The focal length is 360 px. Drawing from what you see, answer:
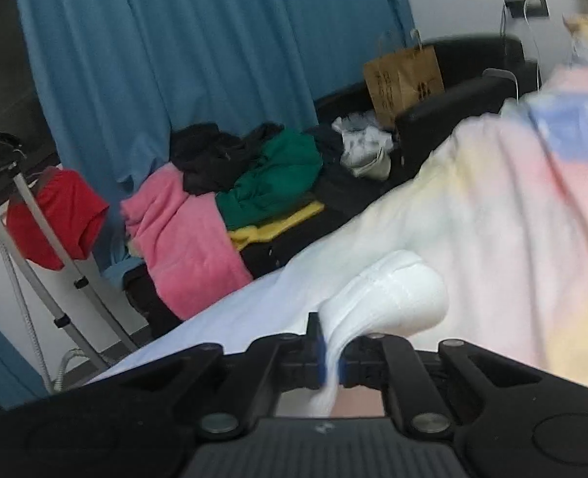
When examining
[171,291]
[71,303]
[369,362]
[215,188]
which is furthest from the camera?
[71,303]

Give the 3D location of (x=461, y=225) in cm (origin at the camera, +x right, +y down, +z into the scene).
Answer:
(18.7, -1.6, 37.8)

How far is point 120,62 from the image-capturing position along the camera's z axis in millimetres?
1119

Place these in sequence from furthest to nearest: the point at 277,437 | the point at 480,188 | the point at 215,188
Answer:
the point at 215,188
the point at 480,188
the point at 277,437

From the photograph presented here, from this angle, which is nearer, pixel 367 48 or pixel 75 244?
pixel 75 244

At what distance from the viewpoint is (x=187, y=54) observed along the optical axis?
3.997 ft

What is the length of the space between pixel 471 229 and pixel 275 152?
0.732 m

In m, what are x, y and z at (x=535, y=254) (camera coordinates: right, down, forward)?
(0.240, 0.016, 0.305)

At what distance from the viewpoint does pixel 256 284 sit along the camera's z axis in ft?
1.423

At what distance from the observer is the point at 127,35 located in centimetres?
107.9

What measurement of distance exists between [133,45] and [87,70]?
0.620 feet

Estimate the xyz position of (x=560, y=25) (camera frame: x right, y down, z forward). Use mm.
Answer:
(899, -751, 839)

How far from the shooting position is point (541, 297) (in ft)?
0.884

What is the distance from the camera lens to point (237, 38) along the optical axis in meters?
1.237

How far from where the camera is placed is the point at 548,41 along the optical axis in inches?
36.33

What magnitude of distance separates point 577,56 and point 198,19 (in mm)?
1294

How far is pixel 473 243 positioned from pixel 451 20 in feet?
4.619

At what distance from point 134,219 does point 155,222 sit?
9.5 cm

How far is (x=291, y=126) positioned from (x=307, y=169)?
548 mm

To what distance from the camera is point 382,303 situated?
0.402ft

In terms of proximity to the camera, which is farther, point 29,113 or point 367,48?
point 367,48

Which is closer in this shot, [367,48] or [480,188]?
[480,188]

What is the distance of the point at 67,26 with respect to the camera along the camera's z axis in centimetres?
96.9
